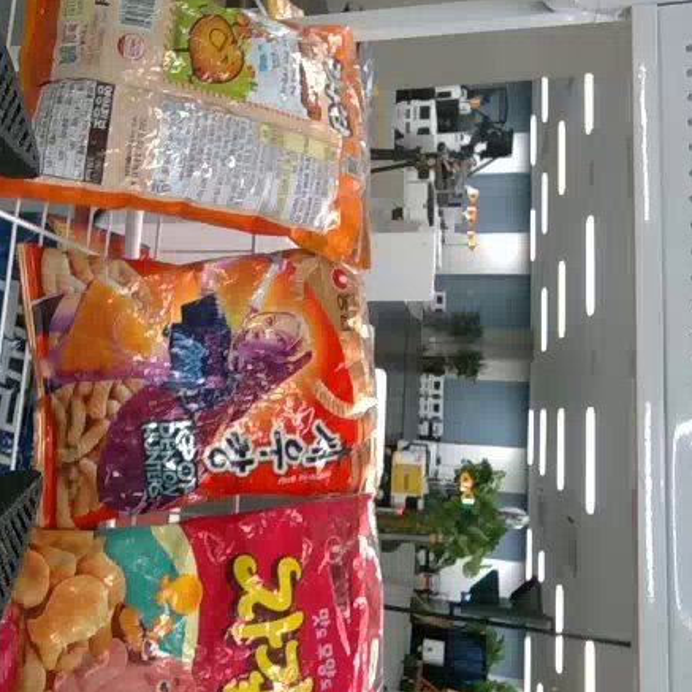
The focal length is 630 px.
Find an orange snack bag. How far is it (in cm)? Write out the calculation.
Location: (176, 103)
Edges: (177, 214), (216, 6)
Span in the image = √((216 − 177)² + (214 − 6)²) = 212 px
Real span ≈ 11.9 cm
Depth = focal length × real span / span in the image = 630 × 11.9 / 212 = 35.4 cm
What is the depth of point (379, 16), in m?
0.434
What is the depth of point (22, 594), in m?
0.331
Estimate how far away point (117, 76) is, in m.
0.331
